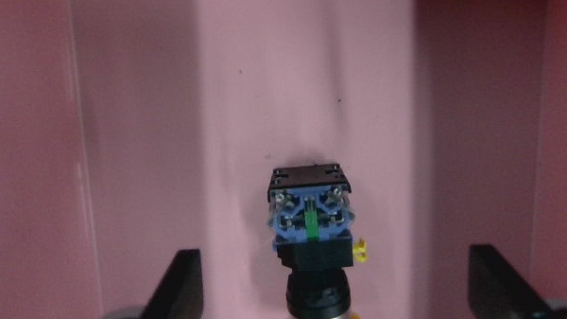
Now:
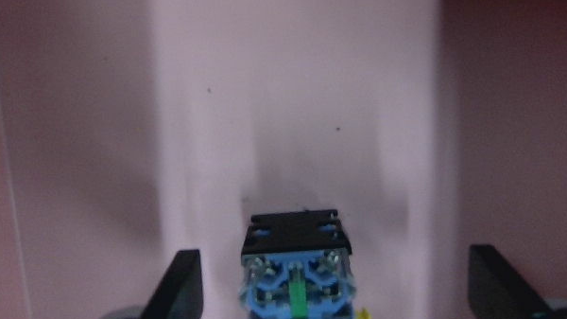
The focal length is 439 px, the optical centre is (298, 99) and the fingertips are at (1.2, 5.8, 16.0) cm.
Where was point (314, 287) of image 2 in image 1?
[323, 214]
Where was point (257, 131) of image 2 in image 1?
[277, 103]
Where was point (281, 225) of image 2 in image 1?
[297, 172]
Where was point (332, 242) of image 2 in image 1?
[336, 180]
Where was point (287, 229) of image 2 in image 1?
[302, 175]
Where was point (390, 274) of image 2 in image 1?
[381, 217]
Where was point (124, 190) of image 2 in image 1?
[174, 150]
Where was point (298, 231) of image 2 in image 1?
[310, 176]
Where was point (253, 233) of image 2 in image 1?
[276, 178]
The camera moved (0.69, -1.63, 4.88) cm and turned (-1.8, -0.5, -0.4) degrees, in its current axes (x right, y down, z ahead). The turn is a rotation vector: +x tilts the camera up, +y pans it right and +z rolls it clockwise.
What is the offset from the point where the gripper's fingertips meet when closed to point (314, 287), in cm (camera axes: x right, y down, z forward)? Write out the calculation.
Same point in image 1: (323, 214)
Lens distortion: small
Without the rotation = (323, 214) rotated by (1.8, 0.5, 0.4) degrees = (326, 200)
Parallax in y = 200 − 287 = -87 px
Pixels from centre = 200 − 99 = 101 px
Depth = (focal length × move down − pixels from centre × move ahead) ÷ parallax = (439 × (-1.63) − 101 × 4.88) ÷ (-87) = (-715.57 − 492.88) ÷ (-87) = -1208.45 ÷ (-87) = 13.9 cm
Right of the camera = (x − centre x) × depth ÷ focal length = (314 − 298) × 13.9 ÷ 439 = 0.5 cm
Down from the camera = (y − centre y) × depth ÷ focal length = (287 − 99) × 13.9 ÷ 439 = 6.0 cm
Offset = (right, down, depth) − fingertips = (0.5, 6.0, 13.9) − (1.2, 5.8, 16.0) = (-0.7, 0.2, -2.1) cm
Is that point where the fingertips would close? yes
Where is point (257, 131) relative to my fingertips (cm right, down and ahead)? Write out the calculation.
Same point in image 1: (277, 103)
Lens distortion: small
Without the rotation = (277, 103) rotated by (1.8, 0.5, 0.4) degrees = (281, 89)
Parallax in y = 89 − 131 = -42 px
Pixels from centre = 89 − 99 = -10 px
Depth = (focal length × move down − pixels from centre × move ahead) ÷ parallax = (439 × (-1.63) − (-10) × 4.88) ÷ (-42) = (-715.57 − (-48.8)) ÷ (-42) = -666.77 ÷ (-42) = 15.9 cm
Right of the camera = (x − centre x) × depth ÷ focal length = (257 − 298) × 15.9 ÷ 439 = -1.5 cm
Down from the camera = (y − centre y) × depth ÷ focal length = (131 − 99) × 15.9 ÷ 439 = 1.2 cm
Offset = (right, down, depth) − fingertips = (-1.5, 1.2, 15.9) − (1.2, 5.8, 16.0) = (-2.7, -4.6, -0.1) cm
Is that point where the fingertips would close? no
